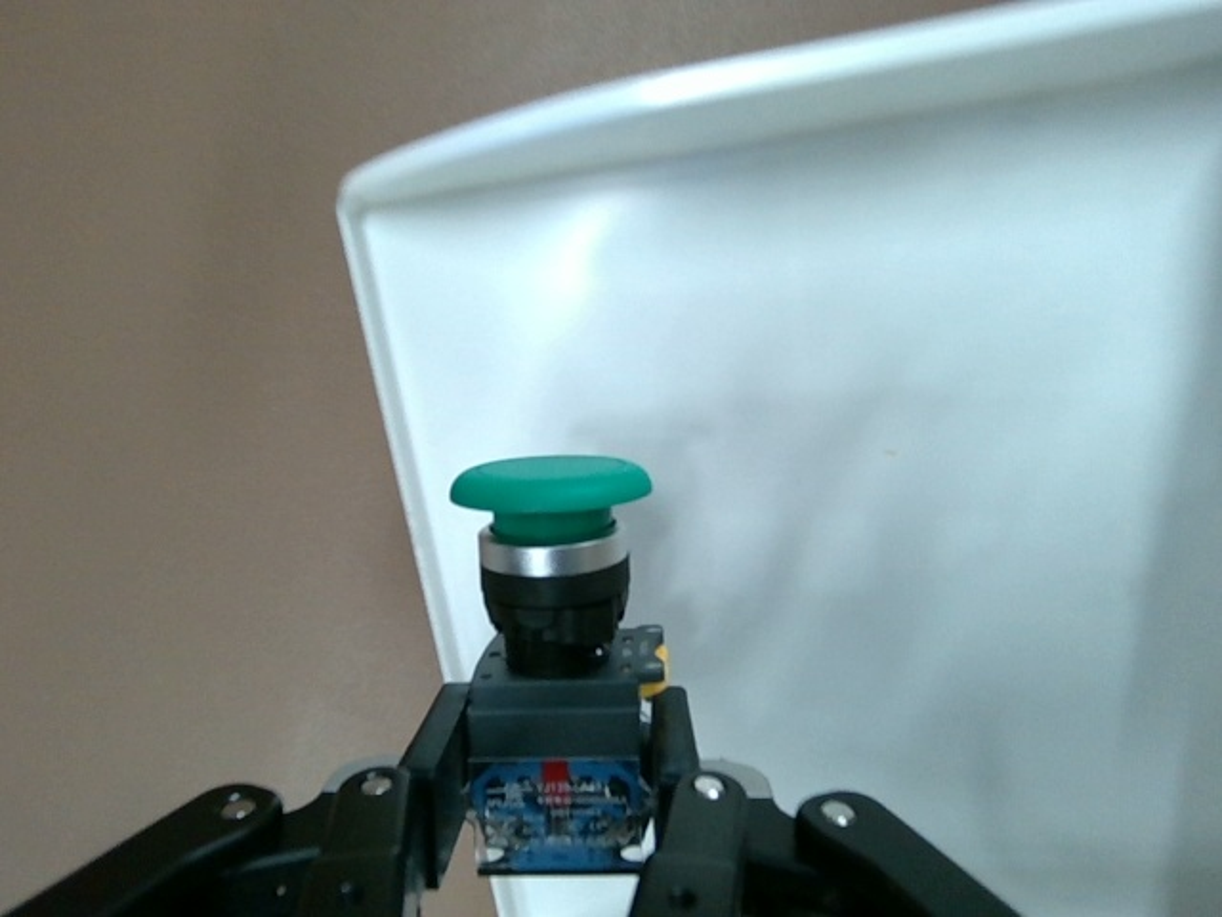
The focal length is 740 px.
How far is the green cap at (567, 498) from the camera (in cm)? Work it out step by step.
Real size ≈ 3.6 cm
Edge pixels: (461, 506), (648, 493)
Size in the image = sqrt((648 - 461)^2 + (506 - 493)^2) = 187 px
Depth = focal length * real size / size in the image = 740 * 3.6 / 187 = 14.2 cm
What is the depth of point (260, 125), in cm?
26.9
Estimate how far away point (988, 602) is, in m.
0.230
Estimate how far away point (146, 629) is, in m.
0.337
